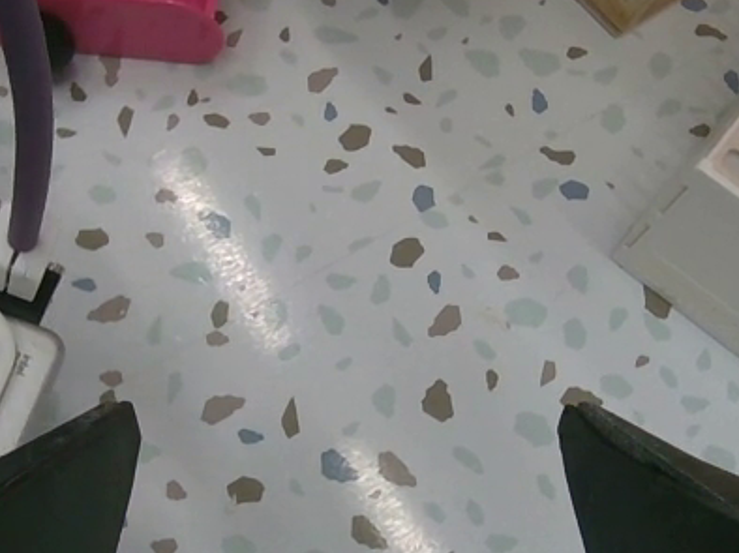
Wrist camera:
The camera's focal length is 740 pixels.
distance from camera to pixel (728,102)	431 millimetres
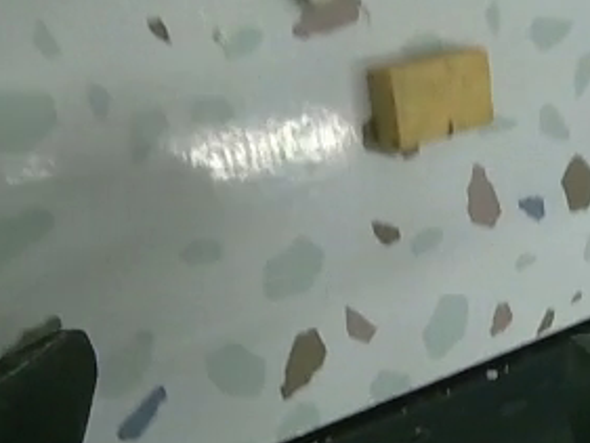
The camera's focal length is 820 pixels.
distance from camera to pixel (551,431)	280 millimetres
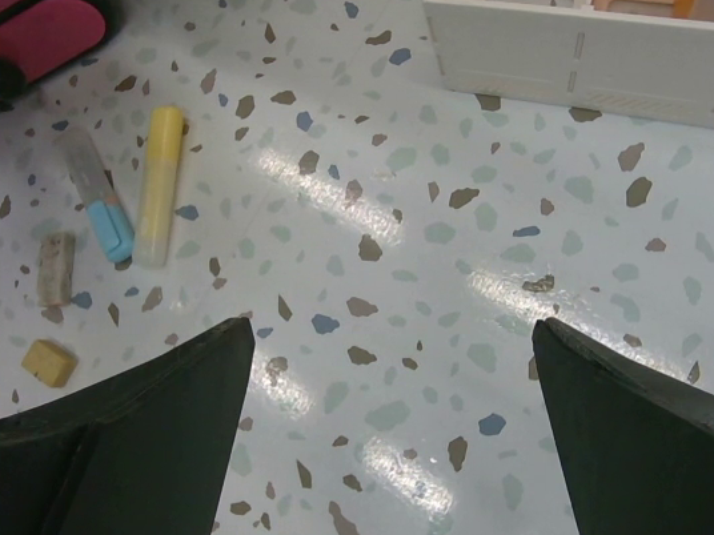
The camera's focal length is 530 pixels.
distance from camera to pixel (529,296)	310 millimetres
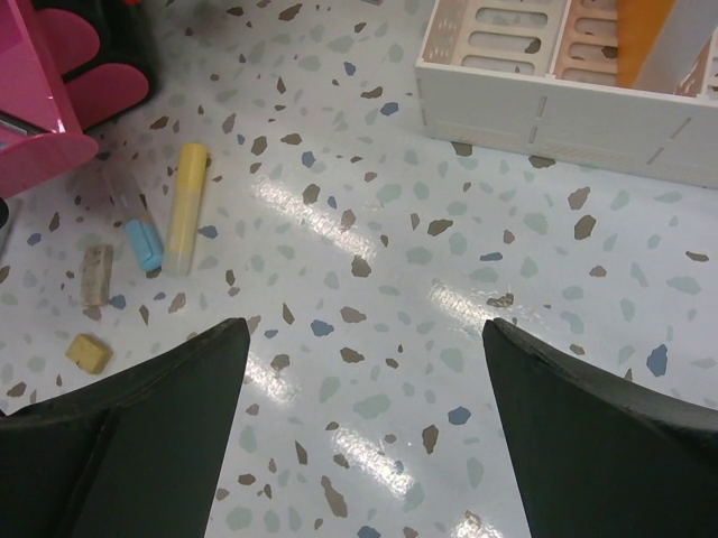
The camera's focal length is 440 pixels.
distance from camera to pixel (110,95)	401 millimetres
